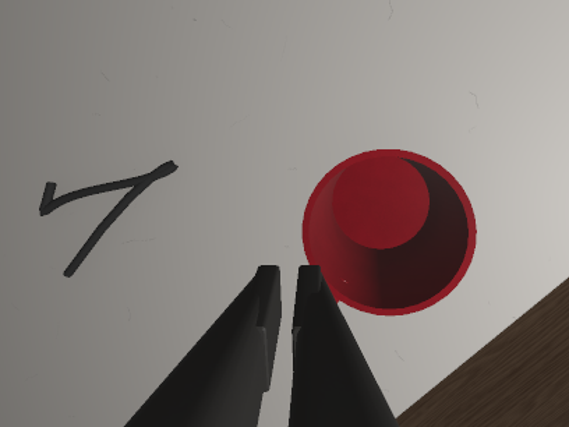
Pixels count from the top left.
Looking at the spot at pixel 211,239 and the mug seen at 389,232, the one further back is the spot at pixel 211,239.
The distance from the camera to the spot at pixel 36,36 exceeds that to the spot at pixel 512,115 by 70 mm.
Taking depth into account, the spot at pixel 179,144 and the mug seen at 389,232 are 164 mm apart.
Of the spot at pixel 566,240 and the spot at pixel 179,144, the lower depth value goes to the spot at pixel 566,240.
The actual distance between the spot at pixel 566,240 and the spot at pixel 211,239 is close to 240 mm.
